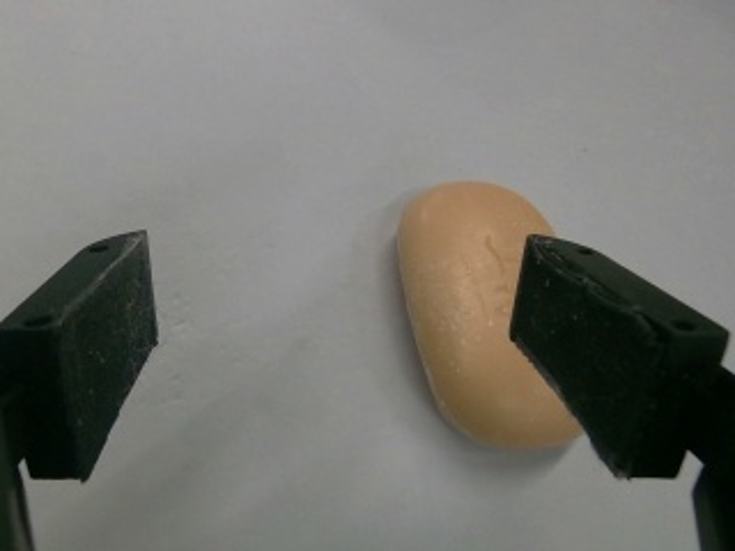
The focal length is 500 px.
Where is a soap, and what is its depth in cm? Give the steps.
Pixel: (469, 221)
Endpoints: (466, 183), (503, 446)
Size in pixels = sqrt((503 - 466)^2 + (446 - 183)^2) = 266 px
Physical size ≈ 8.7 cm
Depth = focal length * physical size / size in pixels = 500 * 8.7 / 266 = 16.4 cm
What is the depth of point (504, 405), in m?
0.137
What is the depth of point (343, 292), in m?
0.173
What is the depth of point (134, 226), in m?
0.176
